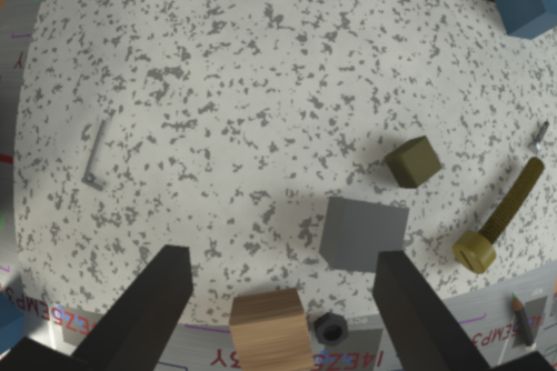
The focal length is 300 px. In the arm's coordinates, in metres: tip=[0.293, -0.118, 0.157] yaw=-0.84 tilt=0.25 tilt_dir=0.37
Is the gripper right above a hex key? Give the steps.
Hex key: pixel (91, 158)
Going straight down, the gripper lands at: (274, 240)
Error right in the picture ≈ -0.116 m
Error up in the picture ≈ 0.044 m
Picture right, in the arm's axes = (cos(yaw), sin(yaw)) = (cos(-0.84), sin(-0.84)) = (0.667, -0.745)
Picture up, in the arm's axes = (-sin(yaw), cos(yaw)) = (0.745, 0.667)
Move = error right × picture right + error up × picture up = -0.116 × (0.667, -0.745) + 0.044 × (0.745, 0.667) = (-0.045, 0.116) m
Goal = tip + move = (0.293, -0.118) + (-0.045, 0.116) = (0.248, -0.002) m
Distance to move = √((-0.045)² + 0.116²) = 0.124 m
Lined up (within 0.02 m)? 0.124 ≥ 0.02, so no
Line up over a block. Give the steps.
Block: pixel (360, 233)
Going straight down, the gripper lands at: (274, 240)
Error right in the picture ≈ 0.041 m
Error up in the picture ≈ 0.009 m
Picture right, in the arm's axes = (cos(yaw), sin(yaw)) = (cos(-0.84), sin(-0.84)) = (0.667, -0.745)
Picture up, in the arm's axes = (-sin(yaw), cos(yaw)) = (0.745, 0.667)
Move = error right × picture right + error up × picture up = 0.041 × (0.667, -0.745) + 0.009 × (0.745, 0.667) = (0.034, -0.025) m
Goal = tip + move = (0.293, -0.118) + (0.034, -0.025) = (0.327, -0.143) m
Distance to move = √(0.034² + (-0.025)²) = 0.042 m
Lined up before moving (within 0.02 m)? 0.042 ≥ 0.02, so no
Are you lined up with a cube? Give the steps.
Cube: pixel (270, 334)
Going straight down, the gripper lands at: (274, 240)
Error right in the picture ≈ -0.003 m
Error up in the picture ≈ -0.042 m
Picture right, in the arm's axes = (cos(yaw), sin(yaw)) = (cos(-0.84), sin(-0.84)) = (0.667, -0.745)
Picture up, in the arm's axes = (-sin(yaw), cos(yaw)) = (0.745, 0.667)
Move = error right × picture right + error up × picture up = -0.003 × (0.667, -0.745) + (-0.042) × (0.745, 0.667) = (-0.033, -0.026) m
Goal = tip + move = (0.293, -0.118) + (-0.033, -0.026) = (0.260, -0.144) m
Distance to move = √((-0.033)² + (-0.026)²) = 0.042 m
Lined up (within 0.02 m)? 0.042 ≥ 0.02, so no
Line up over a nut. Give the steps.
Nut: pixel (334, 336)
Going straight down, the gripper lands at: (274, 240)
Error right in the picture ≈ 0.039 m
Error up in the picture ≈ -0.064 m
Picture right, in the arm's axes = (cos(yaw), sin(yaw)) = (cos(-0.84), sin(-0.84)) = (0.667, -0.745)
Picture up, in the arm's axes = (-sin(yaw), cos(yaw)) = (0.745, 0.667)
Move = error right × picture right + error up × picture up = 0.039 × (0.667, -0.745) + (-0.064) × (0.745, 0.667) = (-0.022, -0.072) m
Goal = tip + move = (0.293, -0.118) + (-0.022, -0.072) = (0.271, -0.190) m
Distance to move = √((-0.022)² + (-0.072)²) = 0.075 m
Lined up before moving (within 0.02 m)? 0.075 ≥ 0.02, so no
